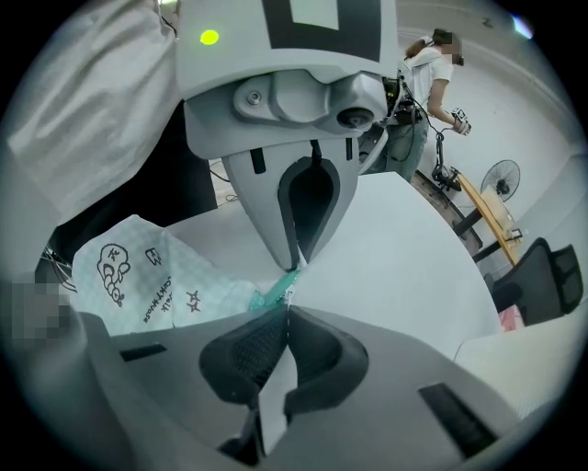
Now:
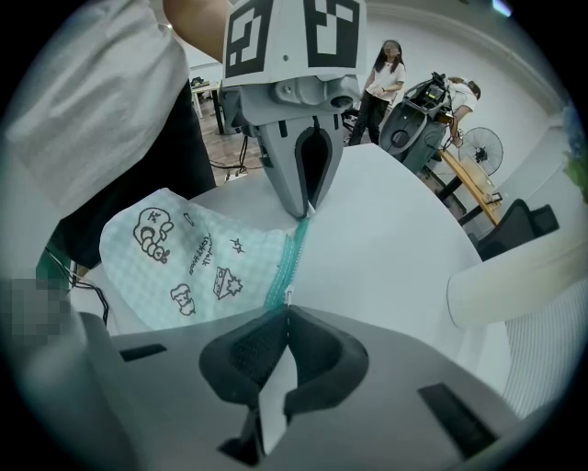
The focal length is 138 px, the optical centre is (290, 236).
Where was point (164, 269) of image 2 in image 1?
[120, 313]
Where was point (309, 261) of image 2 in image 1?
hidden
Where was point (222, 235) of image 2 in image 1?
[180, 284]
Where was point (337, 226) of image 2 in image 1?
[331, 281]
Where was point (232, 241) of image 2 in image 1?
[189, 294]
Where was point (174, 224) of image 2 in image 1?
[130, 265]
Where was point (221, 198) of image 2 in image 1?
[201, 230]
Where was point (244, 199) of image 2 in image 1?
[227, 231]
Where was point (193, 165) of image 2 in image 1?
[188, 180]
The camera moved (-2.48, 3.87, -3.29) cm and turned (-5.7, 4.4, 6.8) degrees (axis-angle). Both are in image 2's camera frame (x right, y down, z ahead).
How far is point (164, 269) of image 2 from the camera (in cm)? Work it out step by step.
Match in image 1: (120, 313)
Lens distortion: too large to triangulate
Depth by eye ≈ 8.1 cm
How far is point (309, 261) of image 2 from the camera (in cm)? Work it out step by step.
Match in image 1: hidden, so can't triangulate
Depth by eye ≈ 14.3 cm
